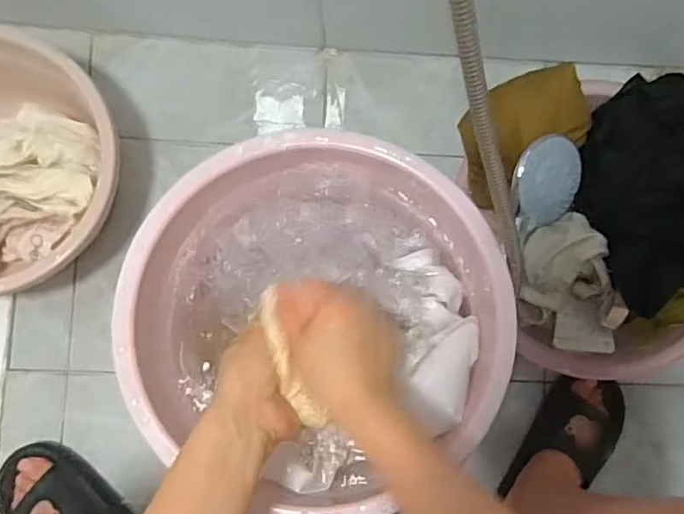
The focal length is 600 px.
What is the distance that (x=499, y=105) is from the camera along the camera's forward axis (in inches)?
25.86

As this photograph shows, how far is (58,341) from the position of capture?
2.619 ft

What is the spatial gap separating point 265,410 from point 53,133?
1.661 ft

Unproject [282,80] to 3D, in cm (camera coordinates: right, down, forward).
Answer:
(-7.1, -23.2, 85.8)

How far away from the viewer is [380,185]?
0.545 meters

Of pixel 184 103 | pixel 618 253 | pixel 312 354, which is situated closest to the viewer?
pixel 312 354

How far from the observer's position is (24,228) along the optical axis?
785 millimetres

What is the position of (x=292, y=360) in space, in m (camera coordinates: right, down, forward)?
(-0.033, 0.075, 0.435)

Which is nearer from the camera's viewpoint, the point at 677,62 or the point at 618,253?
the point at 618,253

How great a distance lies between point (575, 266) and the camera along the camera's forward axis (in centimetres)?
63.0

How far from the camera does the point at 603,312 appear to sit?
64.8 cm

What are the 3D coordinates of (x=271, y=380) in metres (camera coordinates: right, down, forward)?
(-0.046, 0.088, 0.425)

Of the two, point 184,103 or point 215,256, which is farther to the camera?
point 184,103

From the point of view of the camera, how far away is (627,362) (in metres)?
0.652

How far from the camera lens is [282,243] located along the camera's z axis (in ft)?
1.803

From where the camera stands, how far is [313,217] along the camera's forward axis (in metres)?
0.549

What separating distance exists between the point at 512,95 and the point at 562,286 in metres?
0.215

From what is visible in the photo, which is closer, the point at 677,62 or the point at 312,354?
the point at 312,354

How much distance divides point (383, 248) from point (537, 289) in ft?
0.738

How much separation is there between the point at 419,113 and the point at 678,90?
326 mm

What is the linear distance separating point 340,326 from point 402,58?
1.697 feet

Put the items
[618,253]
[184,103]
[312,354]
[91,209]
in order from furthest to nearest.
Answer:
[184,103], [91,209], [618,253], [312,354]

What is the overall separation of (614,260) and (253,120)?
51.2 cm
